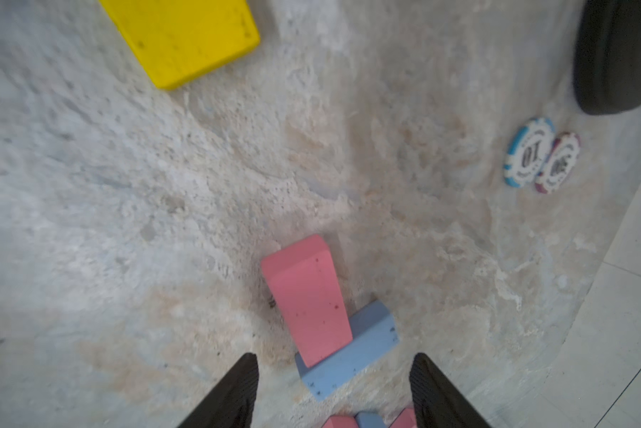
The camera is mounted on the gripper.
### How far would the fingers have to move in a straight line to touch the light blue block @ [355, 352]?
The gap from the gripper tips to the light blue block @ [355, 352] is around 4.4 centimeters.

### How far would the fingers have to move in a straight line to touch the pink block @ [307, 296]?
The gap from the gripper tips to the pink block @ [307, 296] is around 2.7 centimeters.

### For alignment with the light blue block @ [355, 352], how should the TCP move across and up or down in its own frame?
The sideways and vertical offset from the gripper's axis to the light blue block @ [355, 352] is 1.2 centimeters right and 3.1 centimeters down.

